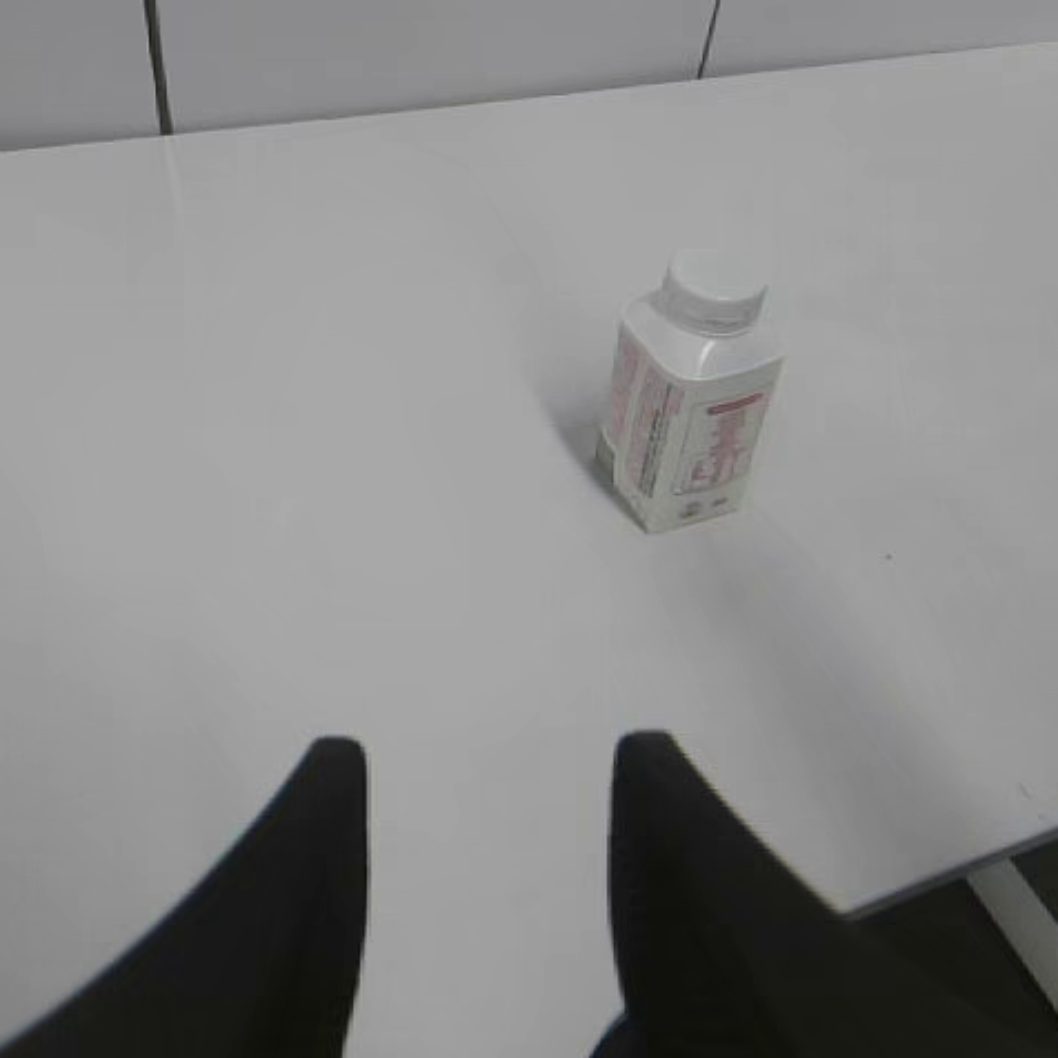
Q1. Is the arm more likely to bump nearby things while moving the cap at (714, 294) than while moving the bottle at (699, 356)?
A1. no

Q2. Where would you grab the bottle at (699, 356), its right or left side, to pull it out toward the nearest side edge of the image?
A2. right

